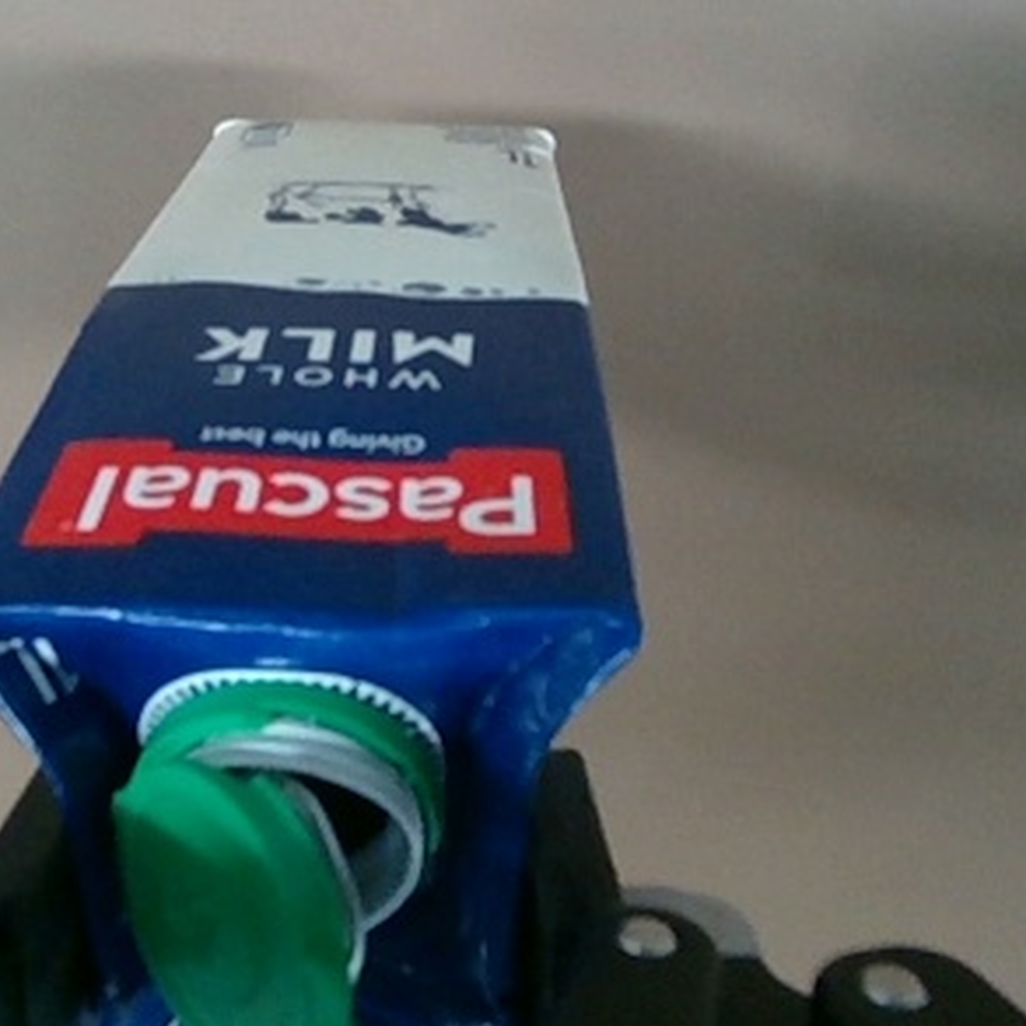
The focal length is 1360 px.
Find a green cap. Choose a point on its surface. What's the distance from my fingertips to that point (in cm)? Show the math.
Where the fingertips would meet: at (314, 864), depth ~ 16.4 cm
Green cap: at (253, 915), depth ~ 11.8 cm
Forward = object depth - fingertip depth = 11.8 - 16.4 = -4.6 cm
Right of the fingertips ~ -0.2 cm
Down from the fingertips ~ -1.3 cm
Total distance = sqrt(forward**2 + right**2 + down**2) = sqrt((-4.6)**2 + (-0.2)**2 + (-1.3)**2) = 4.8 cm
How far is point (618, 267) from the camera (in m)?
0.419
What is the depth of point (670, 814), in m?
0.493
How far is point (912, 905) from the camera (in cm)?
50.6
